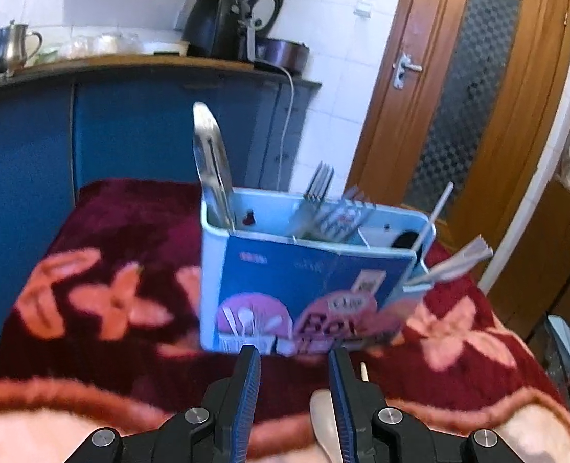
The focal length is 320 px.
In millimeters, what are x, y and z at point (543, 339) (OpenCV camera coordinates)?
(557, 211, 479)

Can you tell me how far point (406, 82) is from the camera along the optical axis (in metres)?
1.267

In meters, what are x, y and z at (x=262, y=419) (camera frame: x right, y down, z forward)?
(-0.016, 0.125, 0.185)

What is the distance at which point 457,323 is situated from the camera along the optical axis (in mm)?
347

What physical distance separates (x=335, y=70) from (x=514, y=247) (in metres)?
1.219

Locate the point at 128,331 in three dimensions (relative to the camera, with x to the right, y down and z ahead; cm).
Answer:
(-13.8, 8.4, 24.3)

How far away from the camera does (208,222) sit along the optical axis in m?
0.193

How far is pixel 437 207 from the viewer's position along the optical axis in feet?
0.832

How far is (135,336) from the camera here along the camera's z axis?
0.241m

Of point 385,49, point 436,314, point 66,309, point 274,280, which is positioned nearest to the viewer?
point 274,280

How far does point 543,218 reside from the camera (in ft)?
3.369

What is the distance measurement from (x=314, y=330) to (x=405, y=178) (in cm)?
138.2

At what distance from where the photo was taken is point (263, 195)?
0.231 m

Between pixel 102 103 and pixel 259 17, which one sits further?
pixel 259 17

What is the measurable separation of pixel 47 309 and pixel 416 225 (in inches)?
13.86

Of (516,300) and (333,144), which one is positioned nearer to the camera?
(516,300)

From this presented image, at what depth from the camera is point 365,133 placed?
1439 millimetres

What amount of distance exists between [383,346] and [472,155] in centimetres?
137.0

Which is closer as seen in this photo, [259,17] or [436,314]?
[436,314]

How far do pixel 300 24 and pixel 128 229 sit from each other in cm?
148.1

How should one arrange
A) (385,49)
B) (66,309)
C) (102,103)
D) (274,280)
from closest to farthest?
(274,280), (66,309), (102,103), (385,49)

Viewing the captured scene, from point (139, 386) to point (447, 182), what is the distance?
1.530 meters

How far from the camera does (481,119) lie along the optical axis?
1.199m
